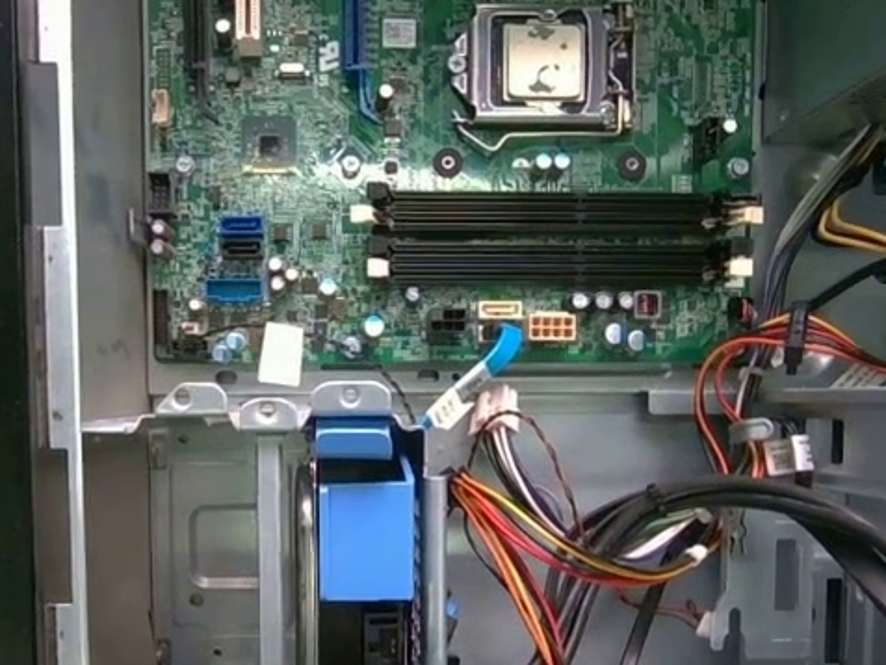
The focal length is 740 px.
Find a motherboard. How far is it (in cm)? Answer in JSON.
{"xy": [396, 171], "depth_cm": 29.7}
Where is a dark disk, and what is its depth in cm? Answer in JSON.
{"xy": [446, 164], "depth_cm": 29.8}
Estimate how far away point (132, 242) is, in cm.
28.3
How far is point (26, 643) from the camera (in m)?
0.147
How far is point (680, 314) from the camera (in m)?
0.305
